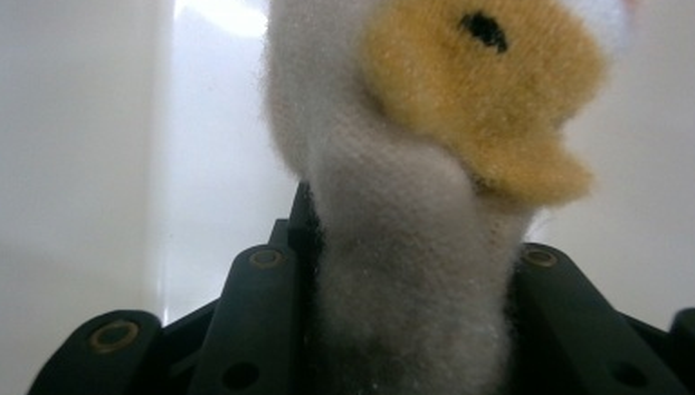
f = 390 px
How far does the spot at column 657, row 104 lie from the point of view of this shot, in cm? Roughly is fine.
Approx. 20 cm.
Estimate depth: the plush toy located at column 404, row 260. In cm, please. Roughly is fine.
Approx. 6 cm.
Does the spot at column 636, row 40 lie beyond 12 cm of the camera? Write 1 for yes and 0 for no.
1
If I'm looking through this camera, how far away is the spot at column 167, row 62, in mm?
Approx. 171 mm.
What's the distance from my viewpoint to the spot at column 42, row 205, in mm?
Approx. 167 mm.
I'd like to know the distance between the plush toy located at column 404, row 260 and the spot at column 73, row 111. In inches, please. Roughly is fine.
Approx. 7 in.
